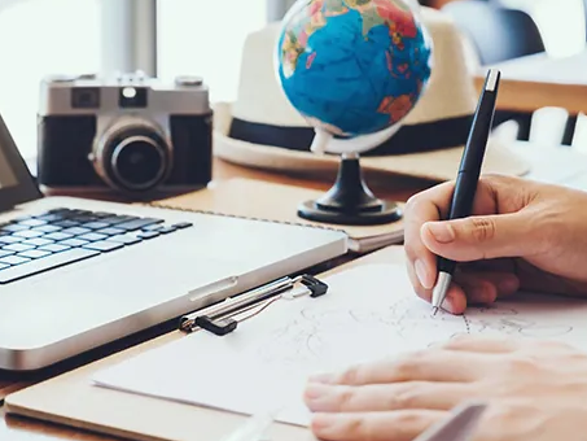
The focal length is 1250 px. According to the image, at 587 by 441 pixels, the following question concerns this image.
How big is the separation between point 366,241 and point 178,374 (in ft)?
1.34

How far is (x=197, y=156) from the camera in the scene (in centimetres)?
135

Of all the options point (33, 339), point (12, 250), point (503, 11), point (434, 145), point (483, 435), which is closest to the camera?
point (483, 435)

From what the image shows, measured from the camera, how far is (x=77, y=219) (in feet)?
3.63

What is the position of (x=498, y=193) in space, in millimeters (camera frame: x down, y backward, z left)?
(-21, -990, -162)

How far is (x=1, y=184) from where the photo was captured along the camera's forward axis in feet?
3.84

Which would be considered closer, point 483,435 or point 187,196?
point 483,435

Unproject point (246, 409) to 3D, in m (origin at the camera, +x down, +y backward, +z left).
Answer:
(0.11, -0.70, 0.03)

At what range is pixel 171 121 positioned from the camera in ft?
4.39

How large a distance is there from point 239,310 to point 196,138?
0.49 m

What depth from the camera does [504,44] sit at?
3048 millimetres

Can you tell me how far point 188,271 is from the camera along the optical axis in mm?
947

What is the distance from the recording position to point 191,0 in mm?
3174

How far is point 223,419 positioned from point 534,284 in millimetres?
377

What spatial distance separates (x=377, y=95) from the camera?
1177 mm

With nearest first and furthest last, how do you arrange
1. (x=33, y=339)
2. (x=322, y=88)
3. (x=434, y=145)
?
(x=33, y=339) → (x=322, y=88) → (x=434, y=145)

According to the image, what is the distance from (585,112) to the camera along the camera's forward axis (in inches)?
84.5

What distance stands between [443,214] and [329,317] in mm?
157

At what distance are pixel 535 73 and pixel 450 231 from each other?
141 centimetres

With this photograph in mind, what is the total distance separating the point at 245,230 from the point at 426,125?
17.8 inches

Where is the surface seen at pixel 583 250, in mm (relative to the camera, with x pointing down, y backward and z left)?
(23, -947, -219)

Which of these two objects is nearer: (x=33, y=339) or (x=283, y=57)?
(x=33, y=339)

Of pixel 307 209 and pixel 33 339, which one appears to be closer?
pixel 33 339
